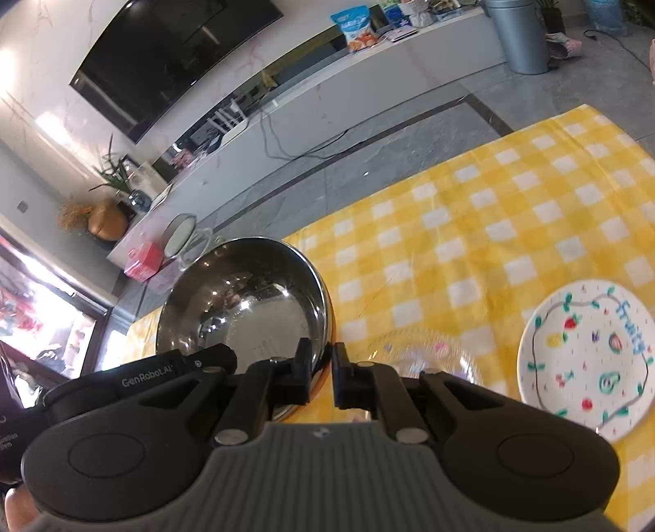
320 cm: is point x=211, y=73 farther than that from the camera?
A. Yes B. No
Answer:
B
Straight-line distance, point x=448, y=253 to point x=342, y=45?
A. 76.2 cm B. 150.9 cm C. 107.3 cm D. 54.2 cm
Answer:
B
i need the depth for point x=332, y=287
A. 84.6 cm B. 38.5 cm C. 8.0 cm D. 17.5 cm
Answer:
B
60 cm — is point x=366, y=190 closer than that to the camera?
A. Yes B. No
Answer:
B
